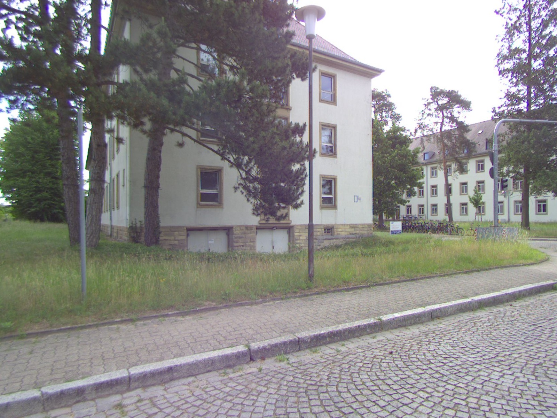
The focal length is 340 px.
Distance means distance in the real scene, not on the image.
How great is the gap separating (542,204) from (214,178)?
5103 centimetres

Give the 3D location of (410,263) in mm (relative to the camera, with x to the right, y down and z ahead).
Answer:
(3417, 1367, 8803)

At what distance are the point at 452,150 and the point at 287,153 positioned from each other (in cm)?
5105

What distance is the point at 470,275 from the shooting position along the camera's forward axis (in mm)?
8102

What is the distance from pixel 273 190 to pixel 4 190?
44993 mm

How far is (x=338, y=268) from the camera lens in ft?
25.3

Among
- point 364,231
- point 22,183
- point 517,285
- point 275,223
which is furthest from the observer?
point 22,183

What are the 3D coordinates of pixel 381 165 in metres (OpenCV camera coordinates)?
(10.89, -4.37, 36.27)

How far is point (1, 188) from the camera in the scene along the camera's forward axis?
1673 inches

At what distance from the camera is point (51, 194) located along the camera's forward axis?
141ft

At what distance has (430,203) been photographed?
6622 centimetres

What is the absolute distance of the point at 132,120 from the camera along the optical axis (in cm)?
891

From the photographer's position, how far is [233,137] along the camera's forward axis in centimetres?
1119

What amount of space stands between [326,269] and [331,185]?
16795mm

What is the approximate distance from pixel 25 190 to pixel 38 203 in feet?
6.19

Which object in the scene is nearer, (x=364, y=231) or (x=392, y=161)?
(x=364, y=231)

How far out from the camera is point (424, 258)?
9121 millimetres

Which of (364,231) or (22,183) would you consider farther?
(22,183)

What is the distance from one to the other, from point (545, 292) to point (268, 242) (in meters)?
15.7

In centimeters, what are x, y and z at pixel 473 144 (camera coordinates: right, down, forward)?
(3471, -1095, 6049)

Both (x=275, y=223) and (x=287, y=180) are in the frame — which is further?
(x=275, y=223)

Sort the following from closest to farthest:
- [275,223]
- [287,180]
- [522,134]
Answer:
[287,180]
[275,223]
[522,134]

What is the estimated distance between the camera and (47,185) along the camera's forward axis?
140 ft
